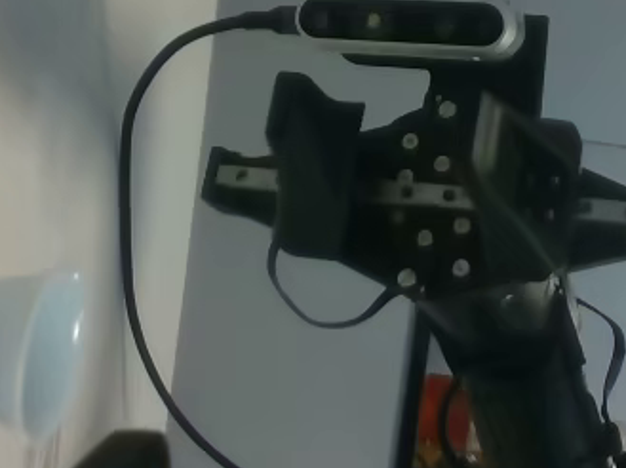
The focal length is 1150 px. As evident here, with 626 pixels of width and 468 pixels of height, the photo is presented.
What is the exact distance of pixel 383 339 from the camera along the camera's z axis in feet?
4.282

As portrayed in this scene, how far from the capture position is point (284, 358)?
1319mm

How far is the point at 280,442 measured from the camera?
1.337 m

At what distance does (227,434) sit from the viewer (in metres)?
1.339

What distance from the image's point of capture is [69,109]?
1.777ft

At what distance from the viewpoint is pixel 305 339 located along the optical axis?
1.312 meters

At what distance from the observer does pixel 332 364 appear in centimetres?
131.5

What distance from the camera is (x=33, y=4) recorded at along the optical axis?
473mm

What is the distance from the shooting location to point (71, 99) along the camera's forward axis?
0.543m
